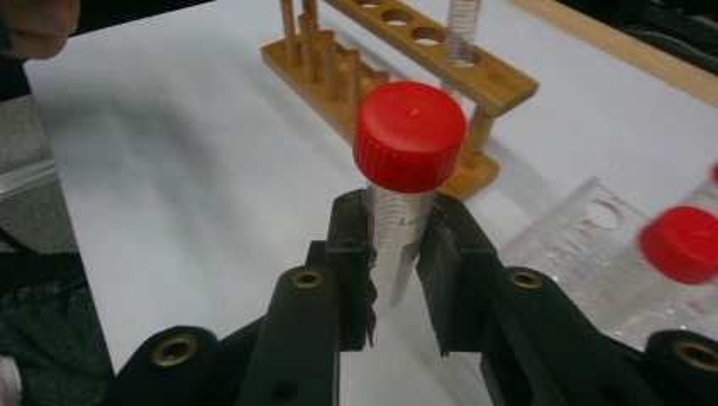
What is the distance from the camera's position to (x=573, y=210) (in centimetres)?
26.2

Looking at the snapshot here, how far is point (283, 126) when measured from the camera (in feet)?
1.024

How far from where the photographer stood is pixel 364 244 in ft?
0.251

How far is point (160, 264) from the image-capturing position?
23.1 centimetres

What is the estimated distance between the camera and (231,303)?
0.217 metres

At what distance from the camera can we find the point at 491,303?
0.237 ft

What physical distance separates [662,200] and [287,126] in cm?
29.5

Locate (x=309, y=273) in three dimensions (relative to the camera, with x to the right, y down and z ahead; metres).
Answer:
(-0.010, 0.014, 0.072)

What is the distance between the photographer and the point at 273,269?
231 mm

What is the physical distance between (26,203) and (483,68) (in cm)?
132.2

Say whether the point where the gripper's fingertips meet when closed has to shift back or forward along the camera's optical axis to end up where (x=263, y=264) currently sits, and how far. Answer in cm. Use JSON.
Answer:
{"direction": "forward", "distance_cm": 12.0}

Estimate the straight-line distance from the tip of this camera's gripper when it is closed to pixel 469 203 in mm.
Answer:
169

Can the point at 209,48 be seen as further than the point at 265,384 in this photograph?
Yes

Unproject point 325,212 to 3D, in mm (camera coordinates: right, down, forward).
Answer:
(-23, 7, 259)

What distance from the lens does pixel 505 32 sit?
0.407 meters

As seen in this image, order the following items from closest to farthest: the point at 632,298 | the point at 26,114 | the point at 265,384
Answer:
the point at 265,384 → the point at 632,298 → the point at 26,114

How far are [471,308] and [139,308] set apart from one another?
0.207 metres

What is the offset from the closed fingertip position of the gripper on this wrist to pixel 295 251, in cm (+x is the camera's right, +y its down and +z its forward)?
(-5.0, 2.5, 12.7)

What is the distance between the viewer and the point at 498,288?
69 millimetres

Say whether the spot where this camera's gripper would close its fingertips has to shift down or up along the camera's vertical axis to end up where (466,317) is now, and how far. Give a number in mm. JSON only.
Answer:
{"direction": "down", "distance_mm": 18}

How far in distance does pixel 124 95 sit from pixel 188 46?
9.0 cm

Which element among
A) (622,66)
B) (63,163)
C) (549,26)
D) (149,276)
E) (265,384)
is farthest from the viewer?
(549,26)

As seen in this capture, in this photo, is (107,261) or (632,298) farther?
(107,261)

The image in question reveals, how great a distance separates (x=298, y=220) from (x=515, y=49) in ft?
0.991

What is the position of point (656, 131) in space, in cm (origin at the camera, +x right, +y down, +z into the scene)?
(25.6, -6.1, 31.4)

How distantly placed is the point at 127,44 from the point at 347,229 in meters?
0.419
